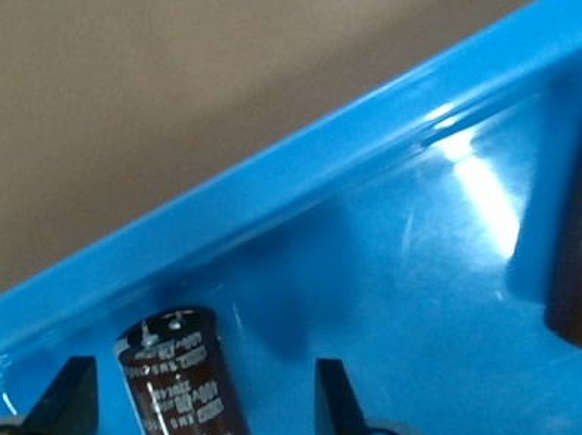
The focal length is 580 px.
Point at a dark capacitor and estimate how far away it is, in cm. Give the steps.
Position in the image: (187, 404)
Edges: (140, 418), (234, 390)
Apparent size = √((234 − 140)² + (418 − 390)²) = 98 px
Actual size ≈ 2.7 cm
Distance = focal length × actual size ÷ apparent size = 580 × 2.7 ÷ 98 = 16.0 cm
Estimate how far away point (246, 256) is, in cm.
16.6
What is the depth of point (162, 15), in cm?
15.9
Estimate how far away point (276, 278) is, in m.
0.167
